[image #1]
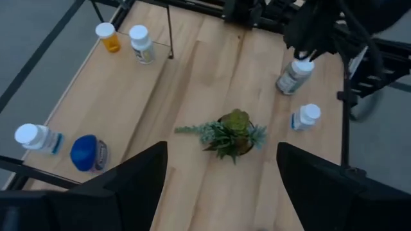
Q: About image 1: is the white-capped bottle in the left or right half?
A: Left
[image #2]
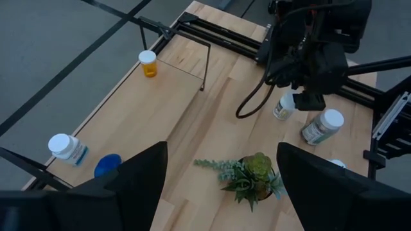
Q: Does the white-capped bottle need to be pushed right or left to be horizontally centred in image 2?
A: Right
